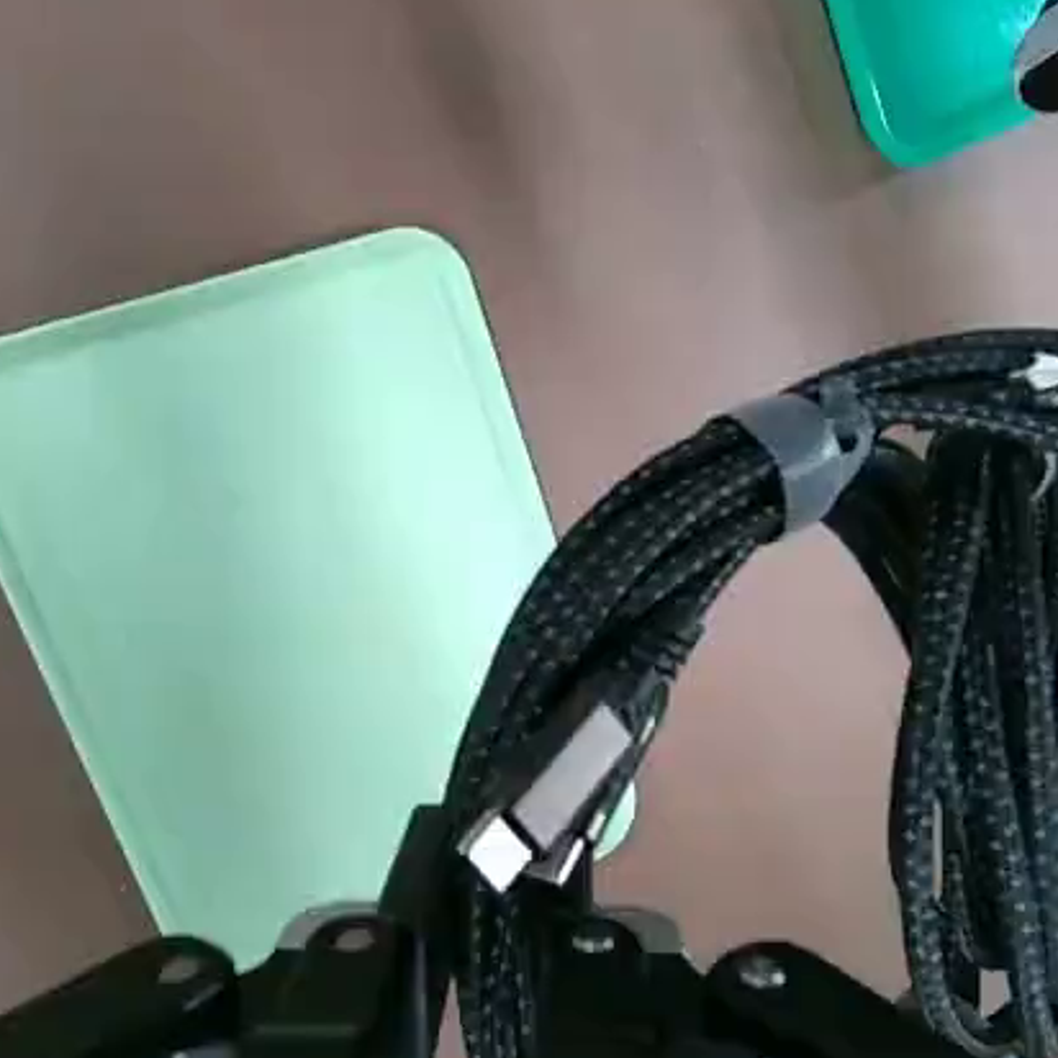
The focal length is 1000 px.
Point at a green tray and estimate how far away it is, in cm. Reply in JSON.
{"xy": [252, 496], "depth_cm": 50.7}
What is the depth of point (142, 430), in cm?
48.3
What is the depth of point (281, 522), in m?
0.514
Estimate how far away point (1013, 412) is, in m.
0.162
